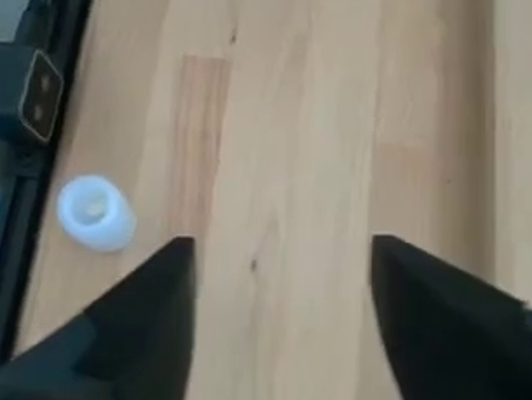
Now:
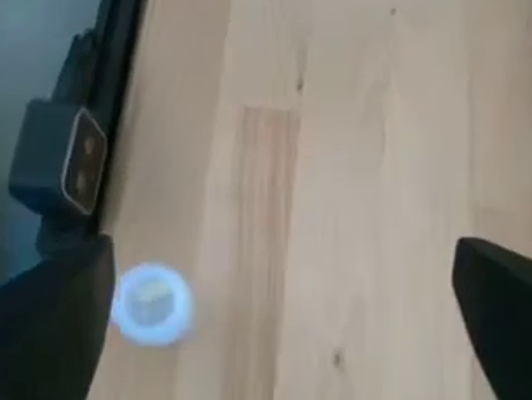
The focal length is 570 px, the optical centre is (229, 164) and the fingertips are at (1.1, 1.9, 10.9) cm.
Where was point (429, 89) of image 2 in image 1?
[345, 43]
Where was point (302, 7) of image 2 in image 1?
out of view
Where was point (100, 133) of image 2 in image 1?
[55, 73]
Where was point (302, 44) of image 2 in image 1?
[237, 1]
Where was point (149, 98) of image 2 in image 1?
[100, 46]
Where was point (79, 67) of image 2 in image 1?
[39, 14]
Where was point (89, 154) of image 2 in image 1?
[46, 91]
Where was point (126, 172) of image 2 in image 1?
[80, 107]
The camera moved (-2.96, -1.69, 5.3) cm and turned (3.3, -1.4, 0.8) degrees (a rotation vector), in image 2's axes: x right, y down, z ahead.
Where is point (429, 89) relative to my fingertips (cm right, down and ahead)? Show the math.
In image 1: (345, 43)
Lens distortion: small
Without the rotation = (345, 43) rotated by (-3.3, 1.4, -0.8) degrees = (357, 75)
Parallax in x = 357 - 429 = -72 px
Pixels from centre = 357 - 229 = 128 px
Depth = (focal length × move right - pixels from centre × move ahead) / parallax = (570 × (-2.96) - 128 × 5.3) / (-72) = (-1687.2 - 678.4) / (-72) = -2365.6 / (-72) = 32.9 cm
Right of the camera = (x - centre x) × depth / focal length = (429 - 229) × 32.9 / 570 = 11.5 cm
Down from the camera = (y - centre y) × depth / focal length = (89 - 164) × 32.9 / 570 = -4.3 cm
From the fingertips = (right, down, depth) - fingertips = (11.5, -4.3, 32.9) - (1.1, 1.9, 10.9) = (10.4, -6.2, 22.0) cm
Between the fingers? no
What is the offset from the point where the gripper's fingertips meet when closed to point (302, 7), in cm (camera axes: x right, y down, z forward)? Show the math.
In image 1: out of view, so can't triangulate
Estimated depth ≈ 33.8 cm
Right of the camera = (x - centre x) × depth / focal length = (302 - 229) × 33.8 / 570 = 4.3 cm
Down from the camera = (y - centre y) × depth / focal length = (7 - 164) × 33.8 / 570 = -9.3 cm
From the fingertips = (right, down, depth) - fingertips = (4.3, -9.3, 33.8) - (1.1, 1.9, 10.9) = (3.2, -11.2, 22.9) cm
Between the fingers? no
